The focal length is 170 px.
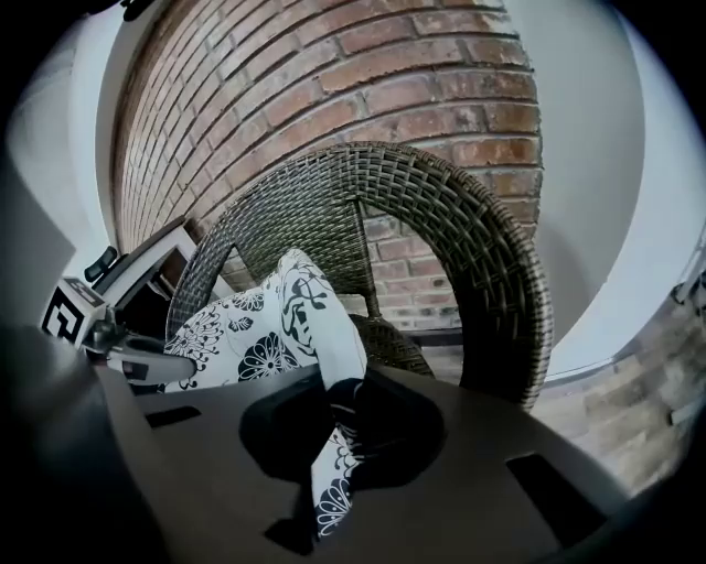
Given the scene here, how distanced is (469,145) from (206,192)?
65.6cm

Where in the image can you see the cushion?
[282, 325]

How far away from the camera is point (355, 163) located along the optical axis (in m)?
0.196

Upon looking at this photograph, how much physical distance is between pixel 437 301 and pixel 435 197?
386mm

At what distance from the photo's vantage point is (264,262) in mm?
332

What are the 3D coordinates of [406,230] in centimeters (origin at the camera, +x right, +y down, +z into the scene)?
(11.9, -11.0, 33.7)

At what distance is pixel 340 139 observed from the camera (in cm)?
24.2

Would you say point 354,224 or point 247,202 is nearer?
point 354,224

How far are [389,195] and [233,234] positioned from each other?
0.324 metres

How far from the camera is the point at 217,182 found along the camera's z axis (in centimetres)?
34.3

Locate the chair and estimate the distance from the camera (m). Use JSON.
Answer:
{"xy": [487, 241], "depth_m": 0.098}

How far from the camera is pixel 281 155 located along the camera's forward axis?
0.279 metres

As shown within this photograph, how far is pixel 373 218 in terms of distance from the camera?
0.339 m

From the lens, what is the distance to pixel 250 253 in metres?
0.324

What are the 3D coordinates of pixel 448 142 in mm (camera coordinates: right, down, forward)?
(162, -232, 203)

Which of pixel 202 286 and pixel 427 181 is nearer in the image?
pixel 427 181

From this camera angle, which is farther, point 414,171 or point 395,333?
point 395,333

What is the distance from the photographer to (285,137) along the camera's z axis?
9.92 inches

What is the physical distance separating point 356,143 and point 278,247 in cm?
23.4
